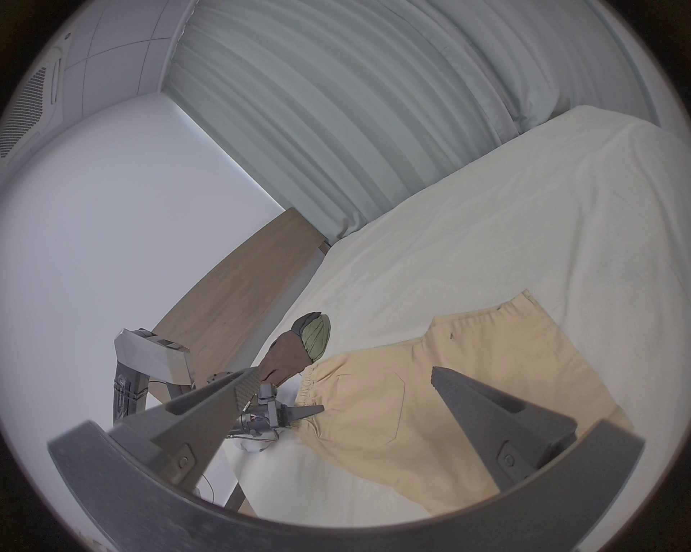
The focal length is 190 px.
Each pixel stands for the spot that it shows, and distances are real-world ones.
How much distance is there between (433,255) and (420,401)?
367 mm

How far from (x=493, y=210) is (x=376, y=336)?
1.481 ft

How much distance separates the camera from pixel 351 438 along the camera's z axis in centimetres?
22.0

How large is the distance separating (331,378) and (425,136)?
45.70 inches

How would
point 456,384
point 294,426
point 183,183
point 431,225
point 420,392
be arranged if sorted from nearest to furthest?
point 456,384 < point 420,392 < point 294,426 < point 431,225 < point 183,183

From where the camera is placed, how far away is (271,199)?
55.48 inches

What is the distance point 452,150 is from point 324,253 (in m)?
1.128

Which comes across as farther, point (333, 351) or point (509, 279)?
point (333, 351)

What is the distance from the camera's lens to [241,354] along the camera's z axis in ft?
2.798

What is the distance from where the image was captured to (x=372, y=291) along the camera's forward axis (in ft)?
1.867

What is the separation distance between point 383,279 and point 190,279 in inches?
40.29

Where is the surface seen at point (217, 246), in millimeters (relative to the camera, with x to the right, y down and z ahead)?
(-796, -190, 1022)

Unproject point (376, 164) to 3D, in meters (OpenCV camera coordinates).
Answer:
(0.194, -0.682, 1.023)

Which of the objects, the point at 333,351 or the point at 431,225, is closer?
the point at 333,351

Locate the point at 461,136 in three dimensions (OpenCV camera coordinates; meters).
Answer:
(0.624, -0.750, 0.750)

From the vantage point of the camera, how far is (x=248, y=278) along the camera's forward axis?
3.359ft

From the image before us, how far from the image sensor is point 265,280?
3.583 ft

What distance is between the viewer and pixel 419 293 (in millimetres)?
410

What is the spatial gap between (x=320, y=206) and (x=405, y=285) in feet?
3.546

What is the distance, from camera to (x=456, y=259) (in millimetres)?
394

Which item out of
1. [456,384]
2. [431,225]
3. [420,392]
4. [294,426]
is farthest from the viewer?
[431,225]

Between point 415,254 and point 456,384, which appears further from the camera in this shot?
point 415,254

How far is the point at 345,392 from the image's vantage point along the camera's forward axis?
0.306m
